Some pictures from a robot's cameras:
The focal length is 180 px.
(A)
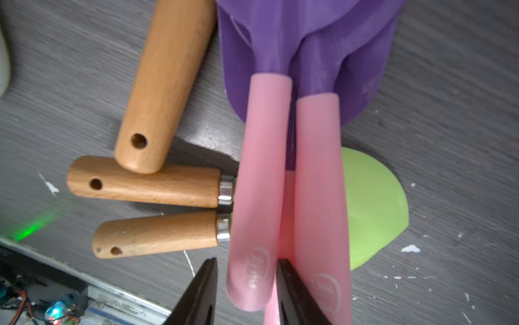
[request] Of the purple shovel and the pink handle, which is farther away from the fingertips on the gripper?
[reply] purple shovel
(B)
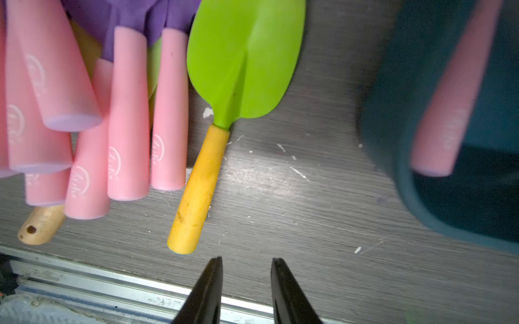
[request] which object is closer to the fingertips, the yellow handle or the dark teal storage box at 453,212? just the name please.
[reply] yellow handle
